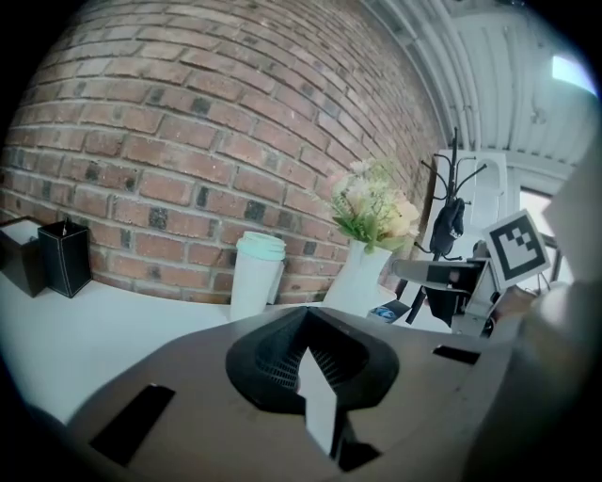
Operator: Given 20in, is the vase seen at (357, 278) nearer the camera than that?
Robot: Yes.
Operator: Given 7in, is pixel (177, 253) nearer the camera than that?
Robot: No.
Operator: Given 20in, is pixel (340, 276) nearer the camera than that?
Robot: Yes.
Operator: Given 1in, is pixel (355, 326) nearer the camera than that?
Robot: No.
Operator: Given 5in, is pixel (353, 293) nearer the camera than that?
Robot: No.
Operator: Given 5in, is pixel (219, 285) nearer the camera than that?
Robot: No.
